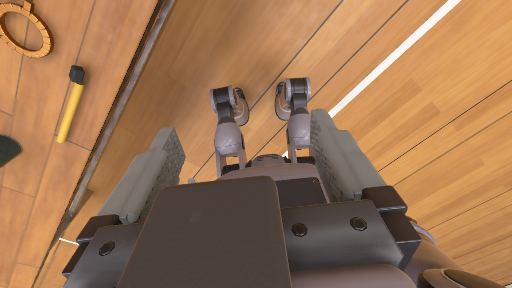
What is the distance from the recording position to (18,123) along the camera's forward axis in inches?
23.63

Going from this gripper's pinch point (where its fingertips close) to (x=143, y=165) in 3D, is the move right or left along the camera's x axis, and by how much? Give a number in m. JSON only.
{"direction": "left", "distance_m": 0.053}

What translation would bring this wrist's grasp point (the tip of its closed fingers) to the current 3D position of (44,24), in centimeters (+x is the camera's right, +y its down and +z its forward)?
(-43.9, -24.6, 30.0)

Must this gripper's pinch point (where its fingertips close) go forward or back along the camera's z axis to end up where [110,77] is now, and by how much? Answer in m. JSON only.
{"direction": "forward", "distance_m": 0.376}

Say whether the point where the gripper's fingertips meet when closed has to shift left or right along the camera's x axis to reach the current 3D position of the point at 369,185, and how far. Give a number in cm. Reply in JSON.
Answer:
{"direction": "right", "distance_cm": 5.5}

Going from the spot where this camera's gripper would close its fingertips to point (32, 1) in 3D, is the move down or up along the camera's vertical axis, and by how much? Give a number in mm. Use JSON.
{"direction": "up", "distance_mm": 283}

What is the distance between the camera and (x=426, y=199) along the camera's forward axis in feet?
6.55

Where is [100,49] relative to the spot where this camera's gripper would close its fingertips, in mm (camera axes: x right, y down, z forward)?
(-348, -210, 339)

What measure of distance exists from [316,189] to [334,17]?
3.378ft

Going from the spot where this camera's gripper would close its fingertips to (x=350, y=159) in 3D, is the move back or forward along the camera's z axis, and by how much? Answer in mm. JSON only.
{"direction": "back", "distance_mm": 56}

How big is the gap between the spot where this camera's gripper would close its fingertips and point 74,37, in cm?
55.9

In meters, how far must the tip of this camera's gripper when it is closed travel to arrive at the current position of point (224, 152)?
0.72

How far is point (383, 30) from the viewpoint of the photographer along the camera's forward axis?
116.3 cm

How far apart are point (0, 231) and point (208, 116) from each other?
1059 mm

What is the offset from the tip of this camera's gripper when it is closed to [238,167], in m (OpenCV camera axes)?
(-0.060, 0.099, 0.692)

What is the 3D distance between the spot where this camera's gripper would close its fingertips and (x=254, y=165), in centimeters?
65.8

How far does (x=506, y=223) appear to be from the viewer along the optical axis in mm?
2262

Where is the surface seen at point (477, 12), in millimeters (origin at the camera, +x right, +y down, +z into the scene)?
(1151, -684, 1126)

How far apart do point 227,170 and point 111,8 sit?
0.59m

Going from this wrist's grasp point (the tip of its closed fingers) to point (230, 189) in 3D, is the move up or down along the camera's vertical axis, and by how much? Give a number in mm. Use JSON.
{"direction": "down", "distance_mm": 18}
